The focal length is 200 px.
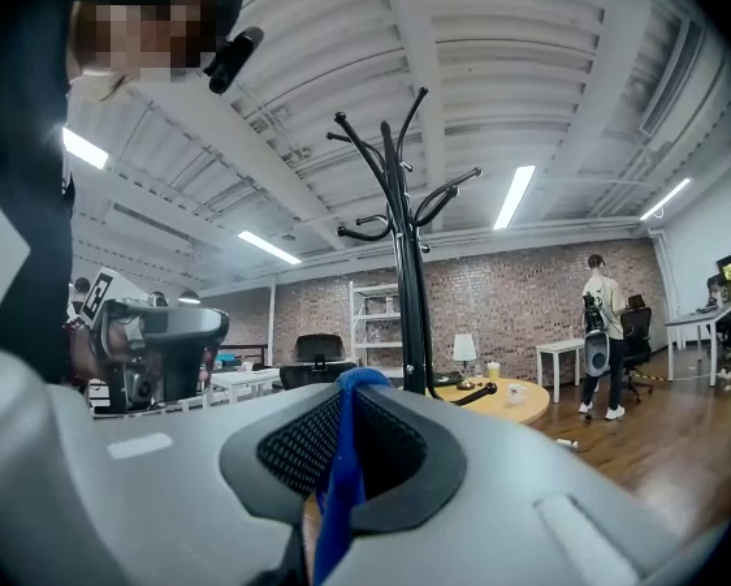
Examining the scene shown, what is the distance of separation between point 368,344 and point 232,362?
6.154ft

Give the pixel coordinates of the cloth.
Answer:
(341, 478)

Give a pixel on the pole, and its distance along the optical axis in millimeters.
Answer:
(410,309), 377 millimeters

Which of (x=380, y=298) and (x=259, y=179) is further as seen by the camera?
(x=380, y=298)

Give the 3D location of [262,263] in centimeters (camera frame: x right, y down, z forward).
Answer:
(-228.8, -64.7, 401.7)

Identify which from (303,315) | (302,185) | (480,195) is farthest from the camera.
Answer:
(303,315)

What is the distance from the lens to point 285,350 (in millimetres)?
3842

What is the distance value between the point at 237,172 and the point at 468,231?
10.503ft

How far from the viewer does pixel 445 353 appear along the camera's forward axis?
3029 millimetres

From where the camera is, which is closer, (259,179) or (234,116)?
(234,116)

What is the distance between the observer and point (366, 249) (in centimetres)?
330.4

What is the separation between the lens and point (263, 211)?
2552mm

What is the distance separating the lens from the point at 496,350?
281.7cm

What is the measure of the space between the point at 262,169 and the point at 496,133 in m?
2.351

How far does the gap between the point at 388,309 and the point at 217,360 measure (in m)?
2.433

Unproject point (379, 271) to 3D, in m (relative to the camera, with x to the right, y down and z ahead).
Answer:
(0.254, -0.394, 3.621)

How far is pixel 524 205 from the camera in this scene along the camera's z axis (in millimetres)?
2572

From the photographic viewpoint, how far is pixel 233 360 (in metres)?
2.202

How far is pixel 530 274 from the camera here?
2.844m
